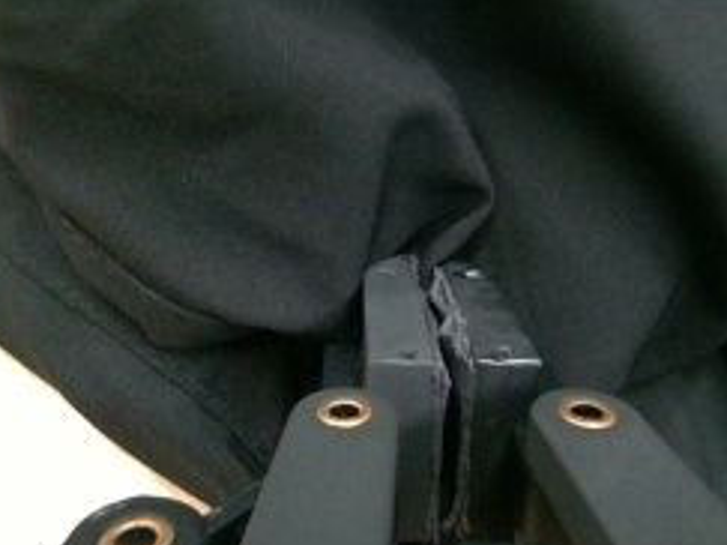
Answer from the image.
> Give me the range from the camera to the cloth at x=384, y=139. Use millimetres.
About 112 millimetres.
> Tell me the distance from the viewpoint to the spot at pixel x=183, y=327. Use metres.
About 0.130 metres.
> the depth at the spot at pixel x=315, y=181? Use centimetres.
About 11.7 centimetres.
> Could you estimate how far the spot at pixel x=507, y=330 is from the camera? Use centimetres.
About 9.0 centimetres.
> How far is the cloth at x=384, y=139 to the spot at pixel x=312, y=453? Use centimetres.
About 6.2 centimetres.
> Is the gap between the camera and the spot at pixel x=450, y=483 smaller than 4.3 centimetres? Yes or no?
No.
